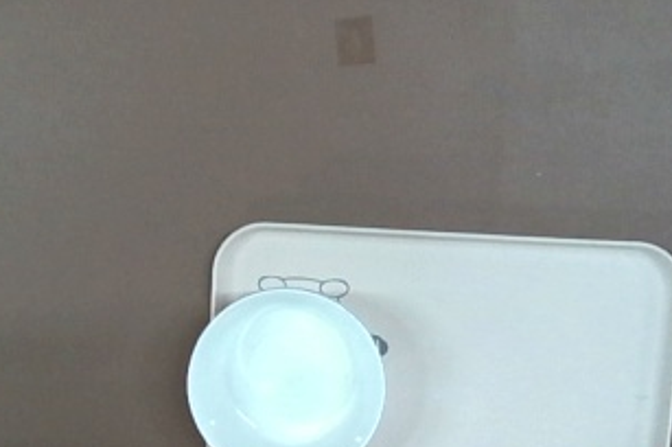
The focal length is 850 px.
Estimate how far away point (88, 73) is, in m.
0.545
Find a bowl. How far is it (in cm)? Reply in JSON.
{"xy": [287, 384], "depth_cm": 54.8}
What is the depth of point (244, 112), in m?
0.545
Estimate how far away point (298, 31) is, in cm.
53.7
